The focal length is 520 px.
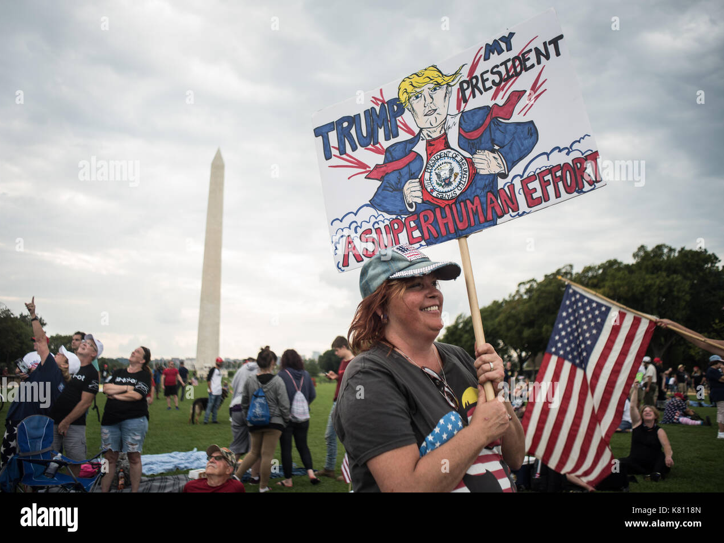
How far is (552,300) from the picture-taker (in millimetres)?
46878

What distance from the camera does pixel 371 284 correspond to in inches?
92.1

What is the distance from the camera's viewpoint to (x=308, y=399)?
9.05 meters

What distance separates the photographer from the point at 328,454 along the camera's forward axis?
31.2 feet

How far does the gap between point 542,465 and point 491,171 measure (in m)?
7.02

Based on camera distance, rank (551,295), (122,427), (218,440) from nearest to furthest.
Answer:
1. (122,427)
2. (218,440)
3. (551,295)

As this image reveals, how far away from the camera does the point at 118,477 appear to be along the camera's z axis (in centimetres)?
775

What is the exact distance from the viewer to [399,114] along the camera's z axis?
306cm

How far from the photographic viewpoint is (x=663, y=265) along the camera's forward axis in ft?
129

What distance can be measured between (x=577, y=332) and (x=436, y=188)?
5030 millimetres

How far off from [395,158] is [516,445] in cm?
169

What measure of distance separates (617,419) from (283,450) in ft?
16.7

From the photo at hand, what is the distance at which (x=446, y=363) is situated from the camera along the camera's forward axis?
237cm

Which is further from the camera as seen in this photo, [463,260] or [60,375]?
[60,375]

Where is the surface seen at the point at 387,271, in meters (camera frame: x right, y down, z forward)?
(0.11, 0.00, 2.30)

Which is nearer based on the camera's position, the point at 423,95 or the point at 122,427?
the point at 423,95

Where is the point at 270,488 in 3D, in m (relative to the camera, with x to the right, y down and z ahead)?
(-1.48, 3.50, 8.41)

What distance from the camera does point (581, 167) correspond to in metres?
2.70

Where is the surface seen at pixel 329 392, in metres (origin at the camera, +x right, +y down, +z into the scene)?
(-2.87, 10.90, 46.81)

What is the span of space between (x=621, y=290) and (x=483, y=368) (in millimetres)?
39856

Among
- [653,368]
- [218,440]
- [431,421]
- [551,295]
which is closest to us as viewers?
[431,421]

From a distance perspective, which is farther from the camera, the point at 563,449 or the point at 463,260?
the point at 563,449
